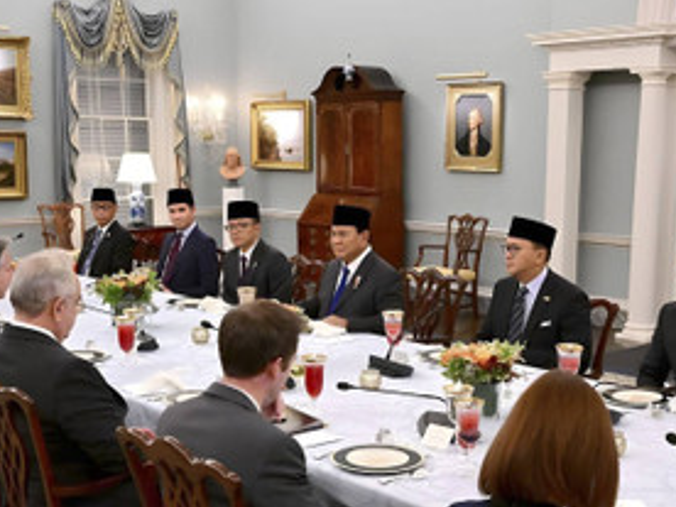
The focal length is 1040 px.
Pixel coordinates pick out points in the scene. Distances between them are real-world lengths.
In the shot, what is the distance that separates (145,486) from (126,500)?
0.68 m

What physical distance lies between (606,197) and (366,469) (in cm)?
693

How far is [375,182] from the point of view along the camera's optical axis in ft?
35.7

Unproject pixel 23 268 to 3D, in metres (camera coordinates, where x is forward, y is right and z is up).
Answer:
(3.64, -1.07, -0.06)

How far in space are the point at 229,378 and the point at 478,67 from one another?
312 inches

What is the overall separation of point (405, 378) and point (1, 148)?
841 cm

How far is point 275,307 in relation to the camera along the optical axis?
2880mm

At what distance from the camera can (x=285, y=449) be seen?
8.41 ft

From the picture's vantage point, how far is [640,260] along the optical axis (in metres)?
8.89

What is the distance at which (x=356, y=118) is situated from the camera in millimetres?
11080

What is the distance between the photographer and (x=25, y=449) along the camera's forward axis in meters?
3.25

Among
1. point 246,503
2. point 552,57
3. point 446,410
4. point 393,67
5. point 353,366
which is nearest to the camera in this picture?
point 246,503

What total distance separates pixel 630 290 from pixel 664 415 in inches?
221

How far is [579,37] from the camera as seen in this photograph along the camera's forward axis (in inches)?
352

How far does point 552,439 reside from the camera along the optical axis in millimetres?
1883

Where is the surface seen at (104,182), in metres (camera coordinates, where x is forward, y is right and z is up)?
(12.57, -2.74, 0.82)

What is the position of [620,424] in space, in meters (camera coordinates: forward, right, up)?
(3.47, 0.96, -0.58)

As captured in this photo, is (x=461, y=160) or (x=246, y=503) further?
(x=461, y=160)

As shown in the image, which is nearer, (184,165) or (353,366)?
(353,366)

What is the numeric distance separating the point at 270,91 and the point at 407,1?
2400 millimetres

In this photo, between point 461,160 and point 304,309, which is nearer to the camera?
point 304,309

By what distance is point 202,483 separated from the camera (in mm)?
2454

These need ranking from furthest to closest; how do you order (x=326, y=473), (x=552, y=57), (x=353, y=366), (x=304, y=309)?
(x=552, y=57)
(x=304, y=309)
(x=353, y=366)
(x=326, y=473)
